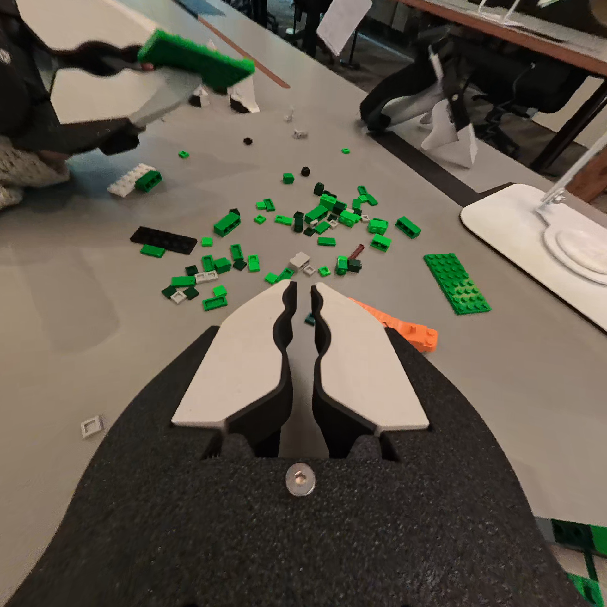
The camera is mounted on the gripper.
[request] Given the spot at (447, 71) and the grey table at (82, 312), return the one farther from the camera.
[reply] The spot at (447, 71)
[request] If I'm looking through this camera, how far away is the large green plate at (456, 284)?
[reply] Approximately 0.221 m
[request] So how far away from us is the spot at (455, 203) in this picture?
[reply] Approximately 0.301 m
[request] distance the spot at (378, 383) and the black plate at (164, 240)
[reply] Approximately 0.202 m
